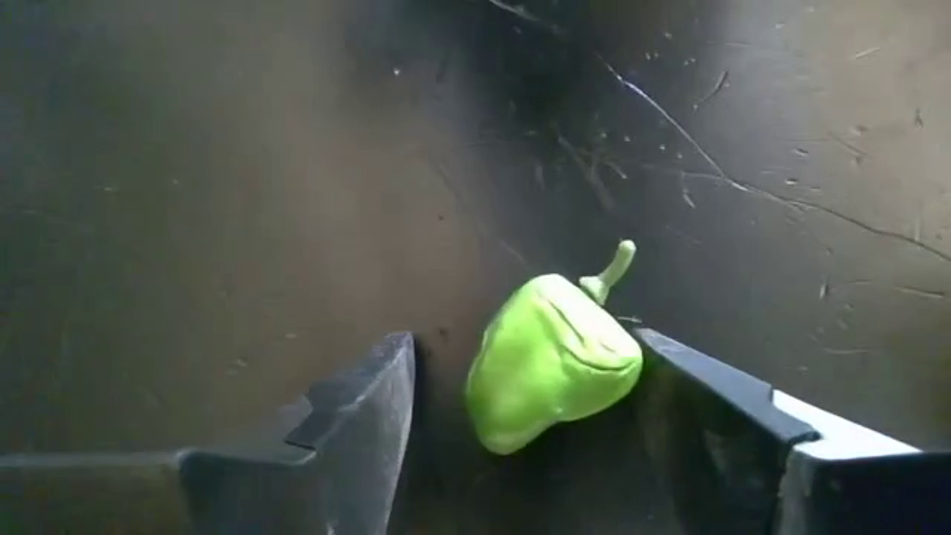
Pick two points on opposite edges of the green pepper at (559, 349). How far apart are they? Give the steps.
Physical span ≈ 2.9 cm
Opposite edges: (527, 281), (590, 415)
Span in the image = √((590 − 527)² + (415 − 281)²) = 148 px
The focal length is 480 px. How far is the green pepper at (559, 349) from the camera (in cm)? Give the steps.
Distance from the camera = focal length × physical span / span in the image = 480 × 2.9 / 148 = 9.4 cm
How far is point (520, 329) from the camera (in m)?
0.096
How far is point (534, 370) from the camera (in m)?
0.093
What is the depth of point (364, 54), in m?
0.128
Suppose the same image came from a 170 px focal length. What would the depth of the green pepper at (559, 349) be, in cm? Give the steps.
Distance from the camera = focal length × physical span / span in the image = 170 × 2.9 / 148 = 3.3 cm
